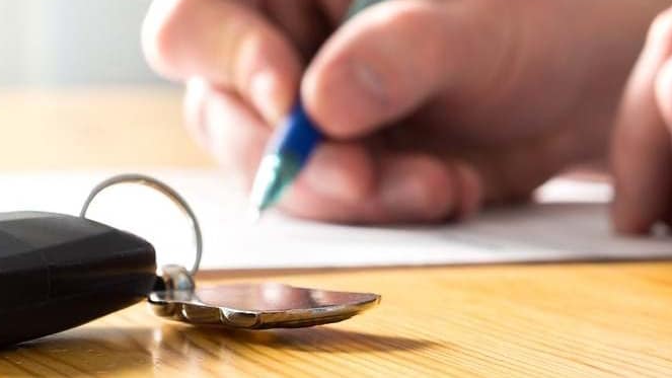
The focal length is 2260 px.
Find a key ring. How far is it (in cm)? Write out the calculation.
Pixel: (158, 190)
Edge pixels: (105, 178), (204, 241)
Span in the image = √((204 - 105)² + (241 - 178)²) = 117 px
Physical span ≈ 2.2 cm
Distance = focal length × physical span / span in the image = 2260 × 2.2 / 117 = 42.5 cm
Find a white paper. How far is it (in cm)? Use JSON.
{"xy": [273, 236], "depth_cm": 55.5}
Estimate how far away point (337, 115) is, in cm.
58.7
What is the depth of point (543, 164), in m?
0.685
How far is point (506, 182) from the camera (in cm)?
67.4
